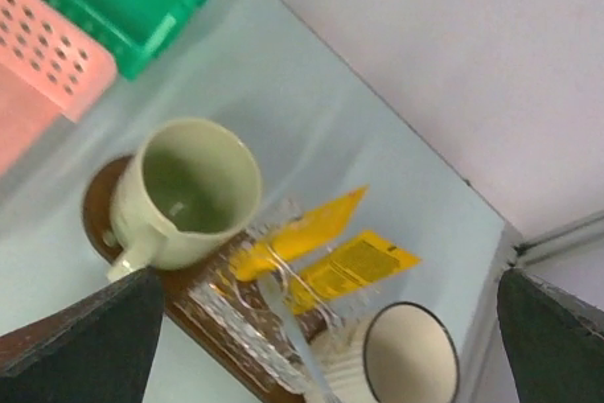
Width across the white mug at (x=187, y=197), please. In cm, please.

Close to 10.1 centimetres.

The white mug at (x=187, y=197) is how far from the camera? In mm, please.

Close to 444 millimetres.

